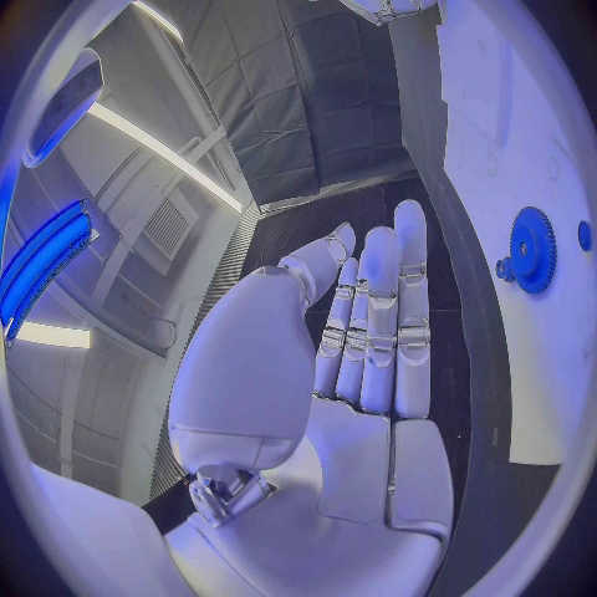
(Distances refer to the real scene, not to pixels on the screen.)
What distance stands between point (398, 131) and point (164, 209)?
6.998 feet

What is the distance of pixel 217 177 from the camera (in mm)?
1961

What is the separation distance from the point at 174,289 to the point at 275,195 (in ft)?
4.316

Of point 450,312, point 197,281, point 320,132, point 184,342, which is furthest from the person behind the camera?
point 197,281

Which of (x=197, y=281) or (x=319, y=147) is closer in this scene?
(x=319, y=147)

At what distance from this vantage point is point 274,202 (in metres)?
1.359

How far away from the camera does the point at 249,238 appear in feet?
4.631

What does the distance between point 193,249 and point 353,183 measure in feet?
5.919

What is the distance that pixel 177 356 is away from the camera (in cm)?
113.2

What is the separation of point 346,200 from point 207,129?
195.2 cm

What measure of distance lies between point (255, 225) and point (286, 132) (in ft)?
2.474

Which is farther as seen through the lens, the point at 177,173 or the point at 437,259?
the point at 177,173

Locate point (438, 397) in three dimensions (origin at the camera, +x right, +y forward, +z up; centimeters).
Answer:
(52.8, 48.0, -30.0)

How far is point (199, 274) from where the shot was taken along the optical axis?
1596 mm

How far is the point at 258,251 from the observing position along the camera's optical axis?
1246 millimetres

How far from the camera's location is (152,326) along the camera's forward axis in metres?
1.307

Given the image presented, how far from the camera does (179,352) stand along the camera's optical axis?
3.736 ft

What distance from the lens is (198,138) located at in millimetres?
1409

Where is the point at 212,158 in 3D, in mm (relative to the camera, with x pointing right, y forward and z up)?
(-1236, 1824, 1572)

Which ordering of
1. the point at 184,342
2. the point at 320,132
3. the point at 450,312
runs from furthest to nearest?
the point at 184,342 → the point at 320,132 → the point at 450,312

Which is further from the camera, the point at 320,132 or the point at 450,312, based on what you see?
the point at 320,132

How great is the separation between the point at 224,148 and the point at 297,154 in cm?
174.9

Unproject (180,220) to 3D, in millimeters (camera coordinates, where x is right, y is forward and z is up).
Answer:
(-1381, 1559, 731)
